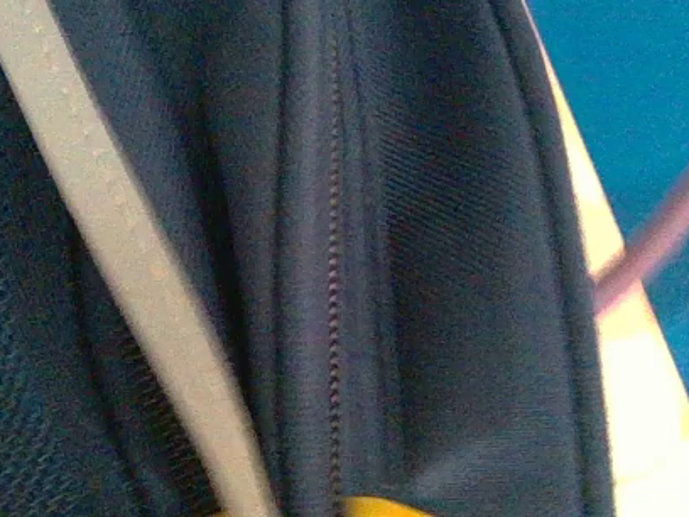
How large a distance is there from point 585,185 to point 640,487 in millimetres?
300

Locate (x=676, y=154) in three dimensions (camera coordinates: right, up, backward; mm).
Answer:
(261, 81, -541)

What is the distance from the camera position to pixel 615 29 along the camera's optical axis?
21.05 inches

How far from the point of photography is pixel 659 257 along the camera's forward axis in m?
0.57

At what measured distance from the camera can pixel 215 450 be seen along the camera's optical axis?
0.235ft

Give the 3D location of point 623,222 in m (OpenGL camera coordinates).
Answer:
(0.235, 0.030, -0.576)

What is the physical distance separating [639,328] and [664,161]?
14.8 cm

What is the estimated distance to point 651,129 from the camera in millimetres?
544

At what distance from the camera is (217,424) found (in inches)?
2.84

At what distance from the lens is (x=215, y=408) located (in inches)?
2.85

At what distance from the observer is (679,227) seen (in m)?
0.56

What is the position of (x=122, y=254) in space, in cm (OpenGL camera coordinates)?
(-2.5, 0.0, -7.4)

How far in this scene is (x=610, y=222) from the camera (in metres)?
0.58

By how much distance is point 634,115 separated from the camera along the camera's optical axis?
0.55m
